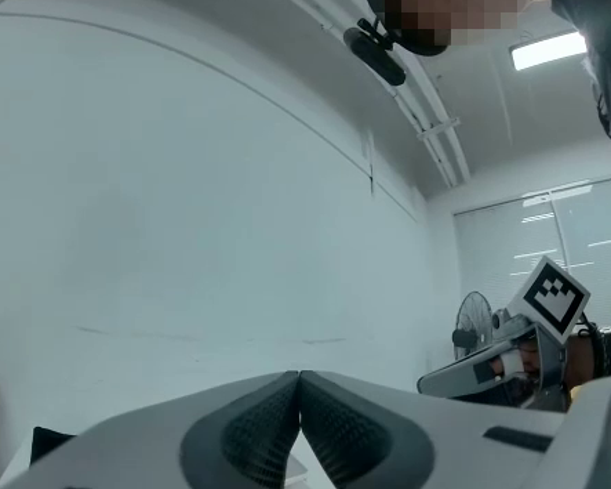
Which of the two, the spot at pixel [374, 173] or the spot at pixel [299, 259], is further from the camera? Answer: The spot at pixel [374, 173].
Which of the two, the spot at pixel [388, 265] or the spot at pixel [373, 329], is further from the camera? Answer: The spot at pixel [388, 265].
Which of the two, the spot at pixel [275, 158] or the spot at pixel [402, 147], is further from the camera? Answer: The spot at pixel [402, 147].
